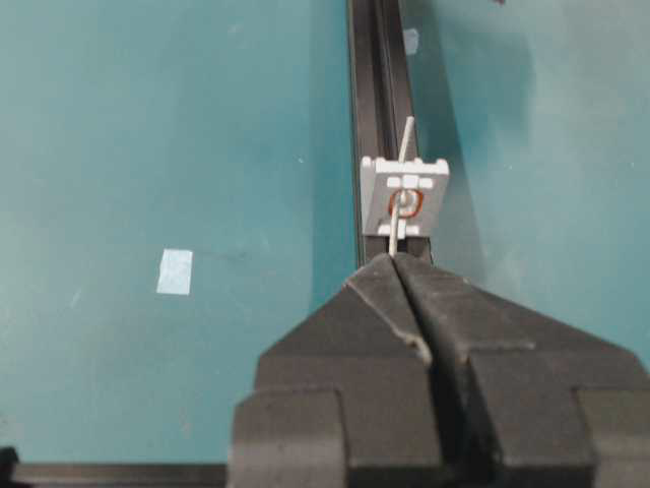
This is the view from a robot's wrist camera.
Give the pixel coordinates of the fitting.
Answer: (406,196)
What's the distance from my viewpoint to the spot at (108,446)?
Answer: About 18.8 cm
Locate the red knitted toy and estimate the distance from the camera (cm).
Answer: No red knitted toy visible
